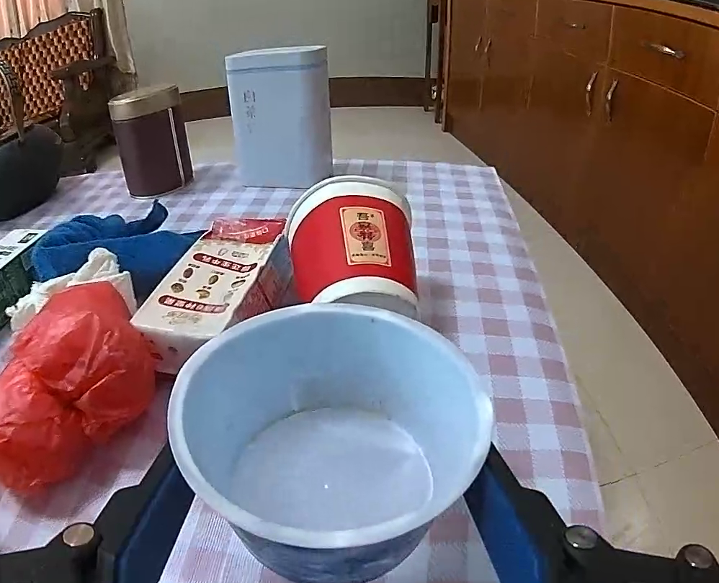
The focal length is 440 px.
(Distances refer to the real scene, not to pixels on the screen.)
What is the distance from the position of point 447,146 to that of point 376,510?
1.959 meters

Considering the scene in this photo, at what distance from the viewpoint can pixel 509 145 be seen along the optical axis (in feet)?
4.911

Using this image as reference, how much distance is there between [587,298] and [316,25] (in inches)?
80.01

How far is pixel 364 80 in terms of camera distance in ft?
7.816

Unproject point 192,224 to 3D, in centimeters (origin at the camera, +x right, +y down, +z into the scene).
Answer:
(-13.2, -5.6, 33.4)

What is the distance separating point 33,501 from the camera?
0.137 metres

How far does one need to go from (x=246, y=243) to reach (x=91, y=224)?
11.7 cm

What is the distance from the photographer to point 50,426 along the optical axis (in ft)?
0.452

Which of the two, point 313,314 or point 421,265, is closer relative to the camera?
point 313,314

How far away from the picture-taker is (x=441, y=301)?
0.251 m

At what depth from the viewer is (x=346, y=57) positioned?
89.73 inches

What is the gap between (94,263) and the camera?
0.207 meters

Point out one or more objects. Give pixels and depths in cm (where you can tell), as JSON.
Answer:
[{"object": "tipped red cup", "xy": [351, 242], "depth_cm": 19.5}, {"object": "blue paper bowl", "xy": [330, 394], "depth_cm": 14.4}, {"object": "wooden sideboard", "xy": [718, 156]}, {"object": "red-white carton", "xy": [215, 293], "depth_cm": 20.6}]

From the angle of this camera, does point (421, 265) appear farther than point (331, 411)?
Yes

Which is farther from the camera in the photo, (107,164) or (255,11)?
(255,11)

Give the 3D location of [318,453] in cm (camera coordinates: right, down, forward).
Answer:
(-1.2, 5.0, 13.0)

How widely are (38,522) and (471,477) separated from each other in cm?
17.3

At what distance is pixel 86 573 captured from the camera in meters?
0.054
